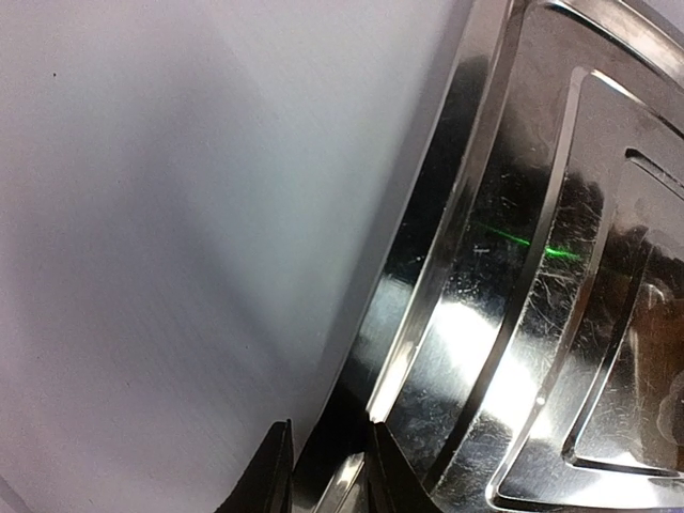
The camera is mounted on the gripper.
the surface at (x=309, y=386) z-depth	10.1 cm
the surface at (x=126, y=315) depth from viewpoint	10.4 cm
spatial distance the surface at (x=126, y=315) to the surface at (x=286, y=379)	5.6 cm
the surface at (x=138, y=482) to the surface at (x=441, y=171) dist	15.1 cm
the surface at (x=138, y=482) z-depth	10.5 cm
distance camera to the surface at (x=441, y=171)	9.6 cm
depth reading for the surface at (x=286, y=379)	10.1 cm
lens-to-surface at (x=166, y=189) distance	10.3 cm
